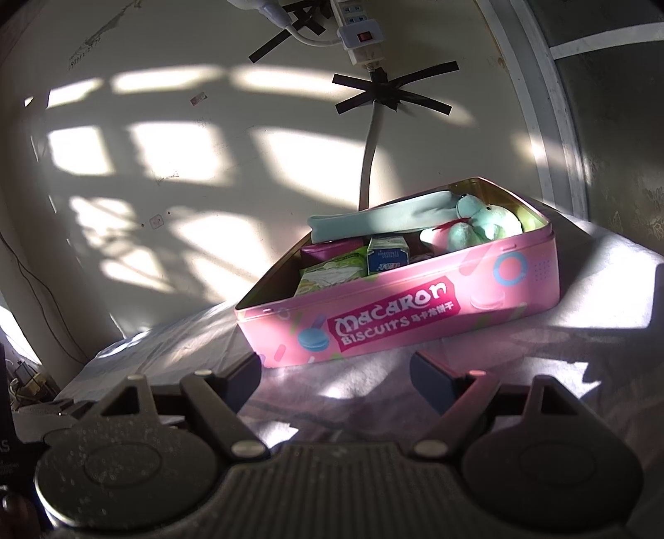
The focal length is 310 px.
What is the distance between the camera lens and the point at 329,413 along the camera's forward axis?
0.733ft

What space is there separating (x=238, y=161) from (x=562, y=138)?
1.981 ft

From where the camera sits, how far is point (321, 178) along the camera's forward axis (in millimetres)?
522

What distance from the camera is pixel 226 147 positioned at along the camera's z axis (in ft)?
1.630

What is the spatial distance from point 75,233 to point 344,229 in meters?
0.693

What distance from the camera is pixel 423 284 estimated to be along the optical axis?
0.231m

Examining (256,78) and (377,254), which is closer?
(377,254)

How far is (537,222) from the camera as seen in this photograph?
0.233 m

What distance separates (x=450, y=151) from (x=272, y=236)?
365 millimetres

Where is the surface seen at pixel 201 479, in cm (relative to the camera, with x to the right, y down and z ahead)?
(-2.5, 3.5, 4.4)

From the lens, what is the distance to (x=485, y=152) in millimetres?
488

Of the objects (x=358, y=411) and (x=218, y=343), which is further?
(x=218, y=343)

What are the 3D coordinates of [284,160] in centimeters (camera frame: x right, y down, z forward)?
(-9.8, -22.0, 50.9)

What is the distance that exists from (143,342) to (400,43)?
80.2cm

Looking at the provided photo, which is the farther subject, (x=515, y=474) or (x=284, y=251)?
(x=284, y=251)

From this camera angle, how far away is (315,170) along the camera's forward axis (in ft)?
1.694

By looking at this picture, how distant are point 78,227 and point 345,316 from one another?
0.739 metres

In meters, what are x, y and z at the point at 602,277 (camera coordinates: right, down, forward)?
(0.243, -0.007, 0.210)

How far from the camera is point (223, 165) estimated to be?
0.511 metres

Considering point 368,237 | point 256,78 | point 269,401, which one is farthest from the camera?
point 256,78

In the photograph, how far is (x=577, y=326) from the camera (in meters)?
0.185

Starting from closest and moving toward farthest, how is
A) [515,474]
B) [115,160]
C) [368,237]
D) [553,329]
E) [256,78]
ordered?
[515,474] < [553,329] < [368,237] < [256,78] < [115,160]

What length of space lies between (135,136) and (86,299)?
47.3cm
